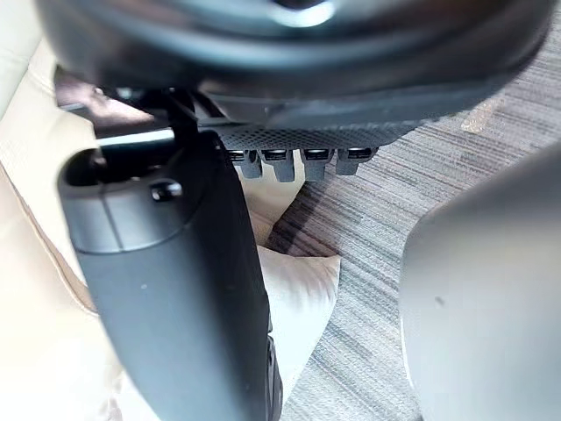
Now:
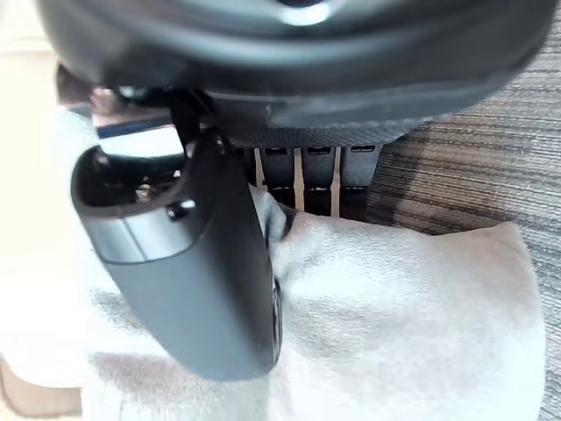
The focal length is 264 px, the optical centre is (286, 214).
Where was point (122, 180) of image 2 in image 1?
on the gripper
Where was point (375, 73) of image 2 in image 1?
on the gripper
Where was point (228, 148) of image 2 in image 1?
on the gripper
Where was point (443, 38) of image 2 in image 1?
on the gripper
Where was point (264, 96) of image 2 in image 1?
on the gripper
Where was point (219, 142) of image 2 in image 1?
on the gripper
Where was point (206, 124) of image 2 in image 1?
on the gripper
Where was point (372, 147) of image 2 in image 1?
on the gripper
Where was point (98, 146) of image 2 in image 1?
on the gripper
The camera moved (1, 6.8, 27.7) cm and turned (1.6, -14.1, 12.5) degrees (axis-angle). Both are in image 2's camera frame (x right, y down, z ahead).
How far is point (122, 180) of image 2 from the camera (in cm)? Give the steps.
Same point in image 1: it moves with the camera, so can't triangulate
Depth by eye ≈ 5.2 cm
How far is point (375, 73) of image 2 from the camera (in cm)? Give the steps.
Same point in image 1: it moves with the camera, so can't triangulate
Depth by eye ≈ 5.0 cm
